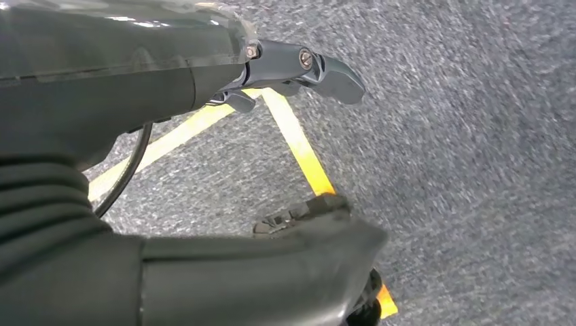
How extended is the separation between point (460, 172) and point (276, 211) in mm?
442

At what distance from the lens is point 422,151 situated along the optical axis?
2.230 ft

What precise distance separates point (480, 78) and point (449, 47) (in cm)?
9.8

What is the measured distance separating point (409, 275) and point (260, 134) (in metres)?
0.499

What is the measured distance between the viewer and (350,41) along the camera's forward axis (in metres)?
0.677

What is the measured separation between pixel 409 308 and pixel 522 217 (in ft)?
1.106

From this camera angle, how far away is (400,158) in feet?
2.254

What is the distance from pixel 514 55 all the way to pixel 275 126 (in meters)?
0.554

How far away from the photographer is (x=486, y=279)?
27.16 inches

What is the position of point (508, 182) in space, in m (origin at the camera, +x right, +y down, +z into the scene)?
(0.504, 0.039, 0.665)

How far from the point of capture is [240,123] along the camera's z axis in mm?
727

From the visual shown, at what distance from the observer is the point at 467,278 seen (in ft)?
2.280

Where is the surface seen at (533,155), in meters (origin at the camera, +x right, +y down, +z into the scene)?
(0.552, -0.023, 0.654)

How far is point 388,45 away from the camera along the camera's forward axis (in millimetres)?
668

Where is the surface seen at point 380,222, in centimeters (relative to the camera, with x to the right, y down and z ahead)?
(22.4, 13.8, 70.7)

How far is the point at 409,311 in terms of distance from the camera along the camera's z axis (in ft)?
2.354

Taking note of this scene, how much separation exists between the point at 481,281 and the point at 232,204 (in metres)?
0.628

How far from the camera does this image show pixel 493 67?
2.122ft
